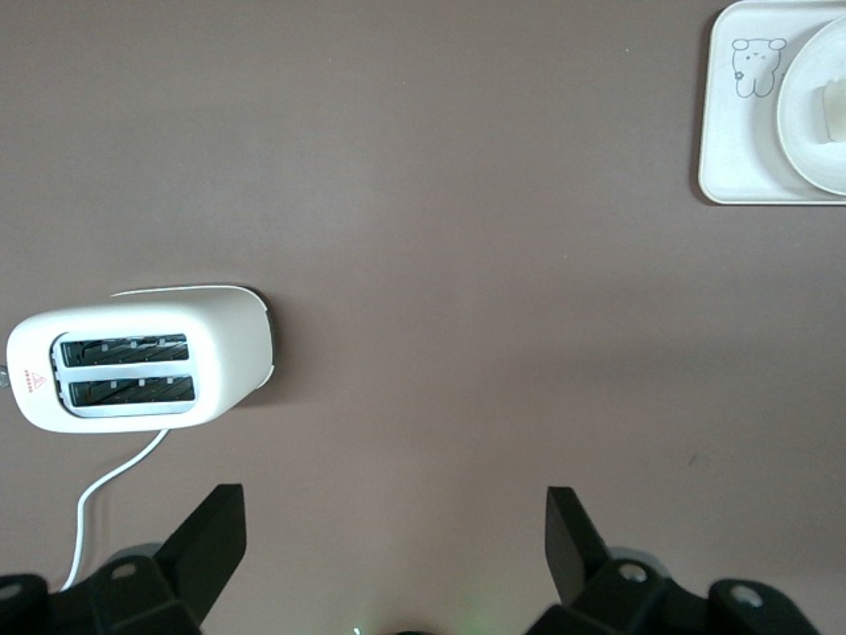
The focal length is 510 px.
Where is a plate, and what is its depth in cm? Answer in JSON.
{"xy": [814, 155], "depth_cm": 59.5}
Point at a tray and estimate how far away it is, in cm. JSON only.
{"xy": [744, 166], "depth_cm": 59.9}
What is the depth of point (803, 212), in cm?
61.2
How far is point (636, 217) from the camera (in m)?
0.618
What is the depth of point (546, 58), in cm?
59.1
